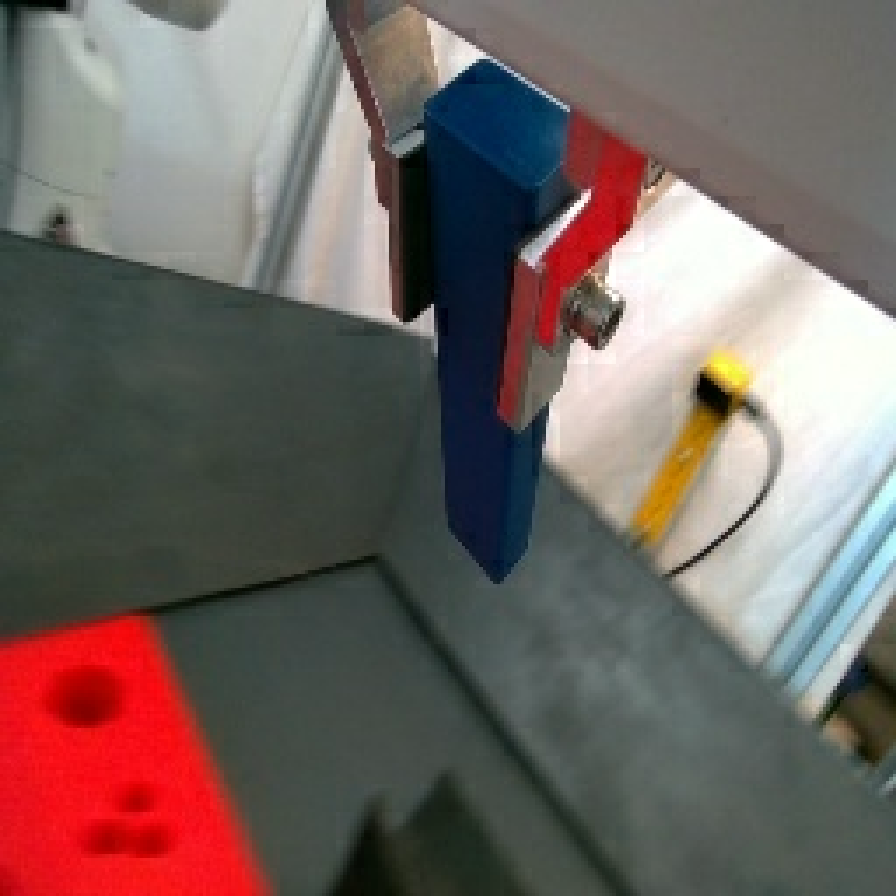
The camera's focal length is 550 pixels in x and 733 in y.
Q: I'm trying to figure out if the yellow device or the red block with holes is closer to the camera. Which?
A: red block with holes
